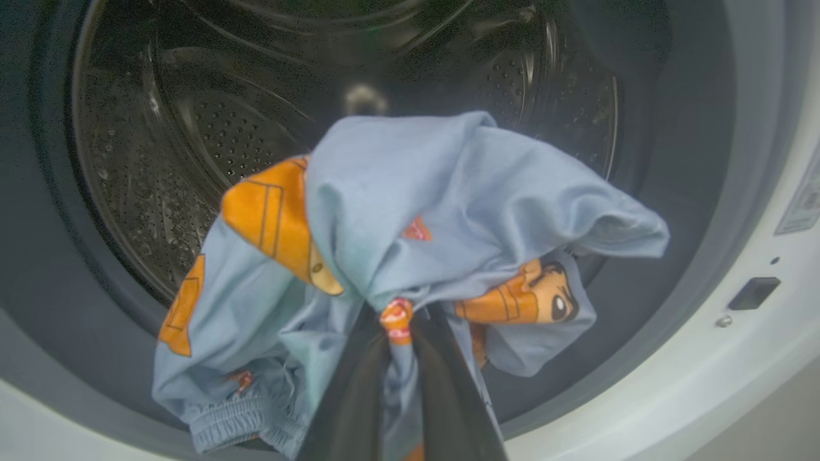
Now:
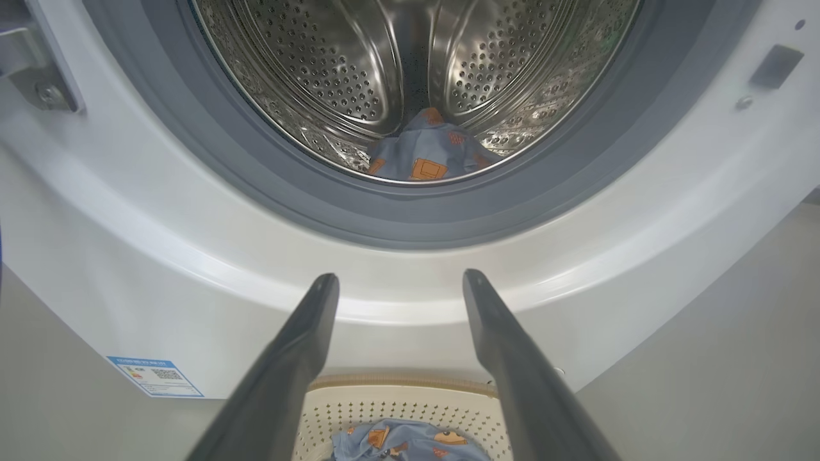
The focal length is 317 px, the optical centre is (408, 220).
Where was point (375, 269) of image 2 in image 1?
out of view
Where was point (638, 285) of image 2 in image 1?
out of view
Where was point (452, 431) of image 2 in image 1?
out of view
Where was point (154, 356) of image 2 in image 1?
out of view
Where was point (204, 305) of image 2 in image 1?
out of view
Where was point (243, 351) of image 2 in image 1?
out of view
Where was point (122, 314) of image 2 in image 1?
out of view
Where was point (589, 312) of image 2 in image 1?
out of view
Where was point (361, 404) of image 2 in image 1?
out of view
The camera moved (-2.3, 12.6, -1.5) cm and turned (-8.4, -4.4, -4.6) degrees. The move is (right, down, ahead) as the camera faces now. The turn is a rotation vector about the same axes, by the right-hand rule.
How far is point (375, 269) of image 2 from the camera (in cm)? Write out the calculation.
Same point in image 1: out of view, so can't triangulate
Depth by eye ≈ 26.2 cm
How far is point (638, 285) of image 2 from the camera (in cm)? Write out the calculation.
Same point in image 1: out of view, so can't triangulate
Depth by eye ≈ 27.0 cm
